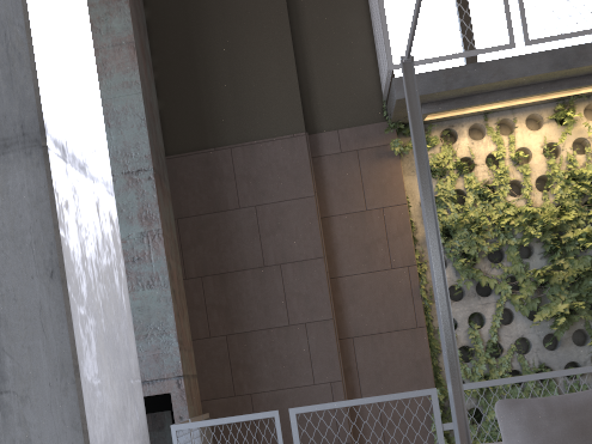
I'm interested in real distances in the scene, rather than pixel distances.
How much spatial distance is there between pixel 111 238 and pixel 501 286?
23.0ft

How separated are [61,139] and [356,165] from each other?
7119 mm

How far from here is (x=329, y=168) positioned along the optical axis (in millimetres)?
8767

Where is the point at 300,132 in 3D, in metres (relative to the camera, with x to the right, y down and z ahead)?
(0.03, -0.71, 8.70)

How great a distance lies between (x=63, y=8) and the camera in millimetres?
1898

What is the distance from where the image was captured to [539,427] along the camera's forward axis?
4.20 m

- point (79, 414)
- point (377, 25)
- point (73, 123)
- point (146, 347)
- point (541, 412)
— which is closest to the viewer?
point (79, 414)

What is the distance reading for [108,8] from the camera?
26.4 feet

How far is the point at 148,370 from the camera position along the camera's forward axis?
7.67 meters

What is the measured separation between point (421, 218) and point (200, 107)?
203 cm

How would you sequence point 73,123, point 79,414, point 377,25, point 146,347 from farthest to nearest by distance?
point 377,25 → point 146,347 → point 73,123 → point 79,414

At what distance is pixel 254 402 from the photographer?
839 centimetres

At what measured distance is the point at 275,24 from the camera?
348 inches

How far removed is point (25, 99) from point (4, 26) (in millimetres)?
118

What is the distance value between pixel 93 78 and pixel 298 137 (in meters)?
6.64

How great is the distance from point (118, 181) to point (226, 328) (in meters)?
1.52

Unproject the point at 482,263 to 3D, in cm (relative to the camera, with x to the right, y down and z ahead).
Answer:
(151, 35, 875)

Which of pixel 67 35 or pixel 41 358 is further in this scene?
pixel 67 35

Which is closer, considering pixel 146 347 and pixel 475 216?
pixel 146 347

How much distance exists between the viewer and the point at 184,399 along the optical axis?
25.0 feet

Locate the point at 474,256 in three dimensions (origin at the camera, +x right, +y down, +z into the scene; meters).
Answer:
(1.43, 0.29, 8.69)

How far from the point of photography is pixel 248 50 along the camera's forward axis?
8.81m

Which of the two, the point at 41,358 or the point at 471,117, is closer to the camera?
the point at 41,358
